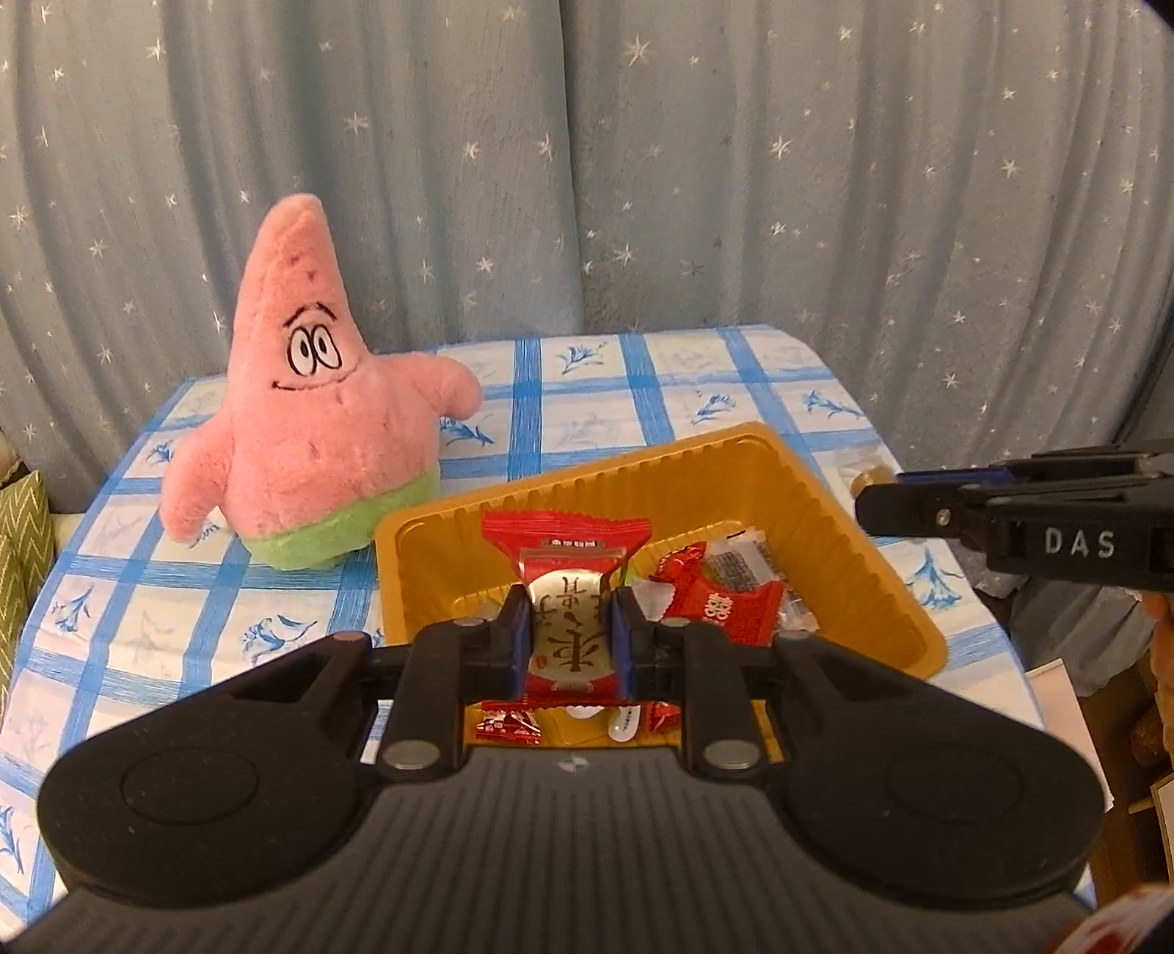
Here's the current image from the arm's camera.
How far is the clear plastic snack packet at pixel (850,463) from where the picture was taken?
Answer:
43.4cm
